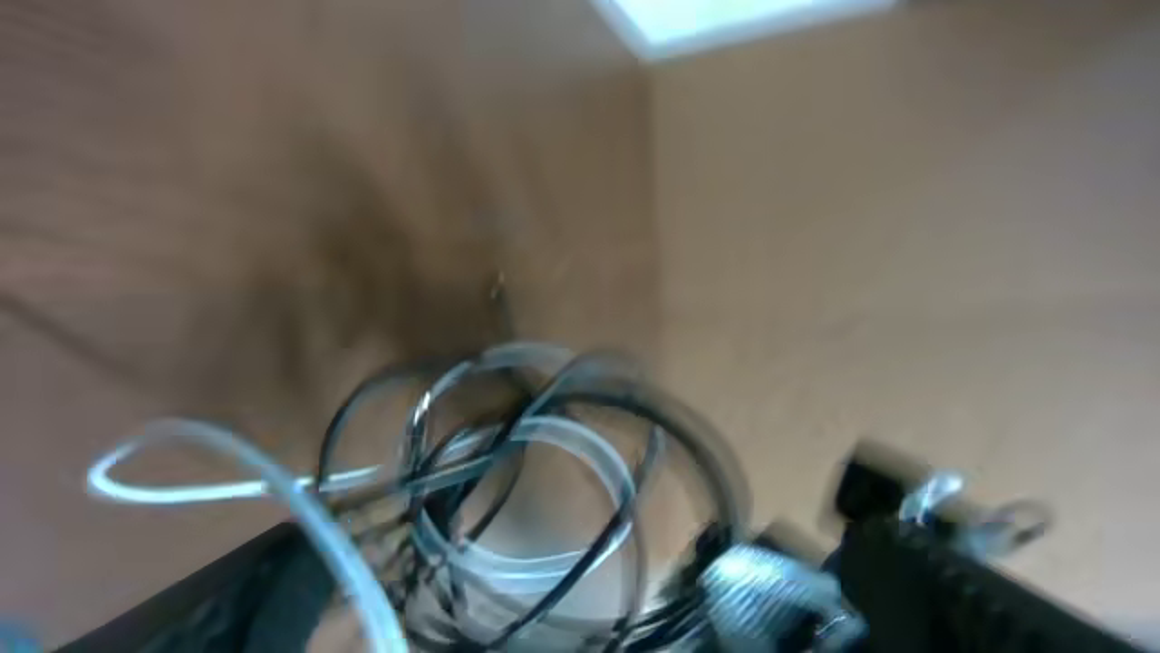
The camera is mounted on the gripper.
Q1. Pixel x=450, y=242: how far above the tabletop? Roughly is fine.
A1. about 0 cm

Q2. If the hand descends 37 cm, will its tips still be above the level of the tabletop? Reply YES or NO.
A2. NO

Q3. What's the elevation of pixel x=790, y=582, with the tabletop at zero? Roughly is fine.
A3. about 23 cm

